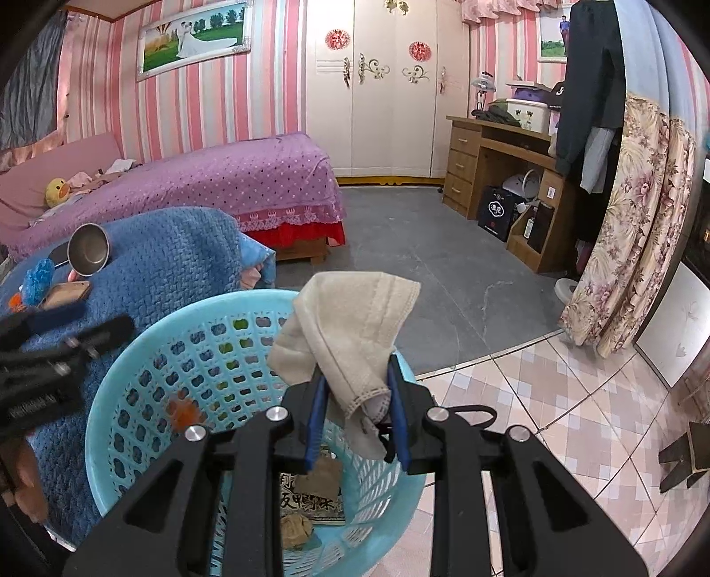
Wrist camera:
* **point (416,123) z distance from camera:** 213 centimeters
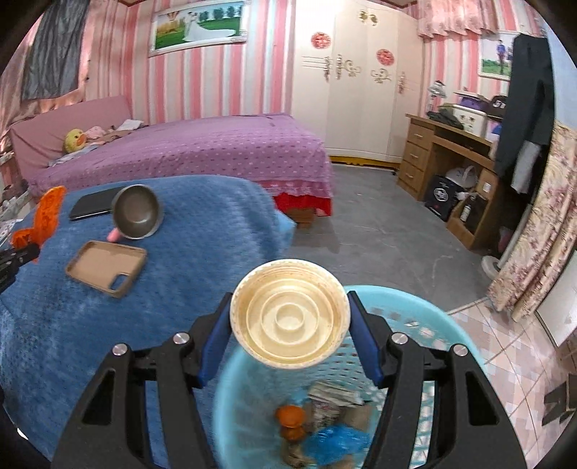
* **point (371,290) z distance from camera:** 22 centimeters
